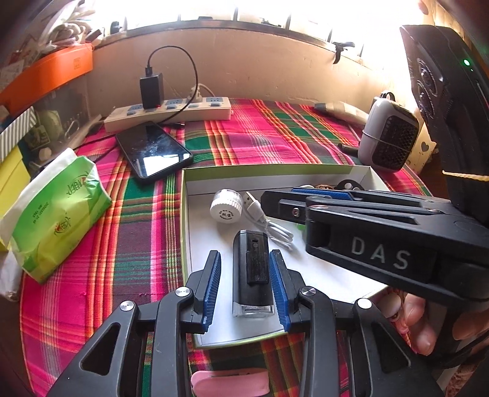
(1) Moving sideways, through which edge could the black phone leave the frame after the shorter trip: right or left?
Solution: Left.
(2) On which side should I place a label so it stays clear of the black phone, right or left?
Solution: Right.
